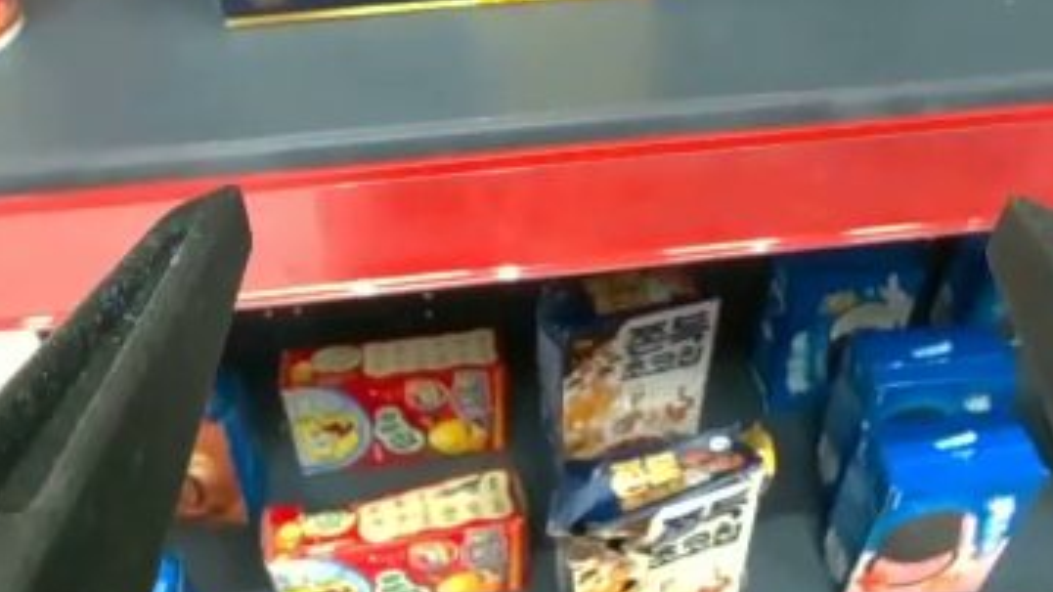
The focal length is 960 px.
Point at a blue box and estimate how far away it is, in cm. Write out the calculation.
Position in the image: (940, 487)
Endpoints: (828, 519), (1029, 502)
Apparent span = √((1029 - 828)² + (519 - 502)²) = 202 px
True span ≈ 11.7 cm
Depth = focal length × true span / apparent span = 960 × 11.7 / 202 = 55.6 cm
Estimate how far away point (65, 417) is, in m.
0.09
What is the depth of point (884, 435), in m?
0.55
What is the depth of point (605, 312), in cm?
58.3
